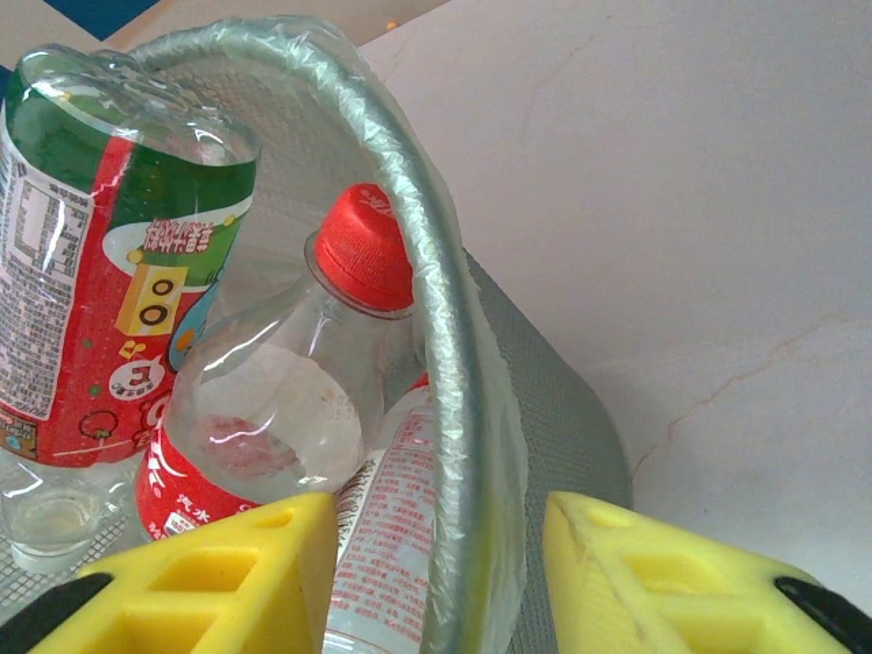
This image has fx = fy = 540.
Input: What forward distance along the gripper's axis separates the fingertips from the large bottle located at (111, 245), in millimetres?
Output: 56 mm
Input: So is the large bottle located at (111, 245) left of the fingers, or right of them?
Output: left
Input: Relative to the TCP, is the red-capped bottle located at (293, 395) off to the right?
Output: nope
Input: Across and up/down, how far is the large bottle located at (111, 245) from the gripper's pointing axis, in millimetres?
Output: left by 81 mm, up by 31 mm
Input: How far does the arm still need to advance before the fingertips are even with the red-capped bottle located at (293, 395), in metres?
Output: 0.053 m
